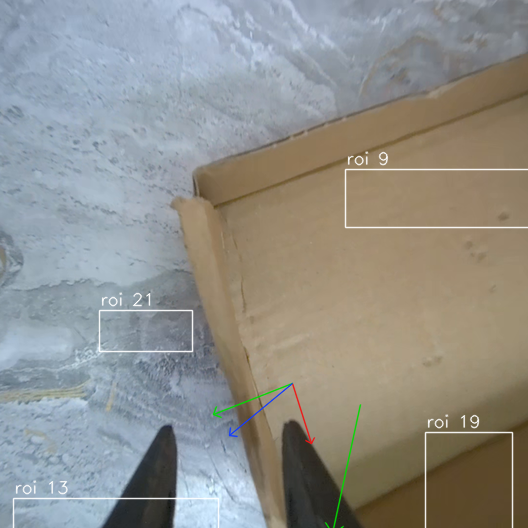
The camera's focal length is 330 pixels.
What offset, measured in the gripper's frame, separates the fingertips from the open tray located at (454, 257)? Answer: 11.8 centimetres to the right, 1.1 centimetres up and 8.7 centimetres forward, gripper frame.
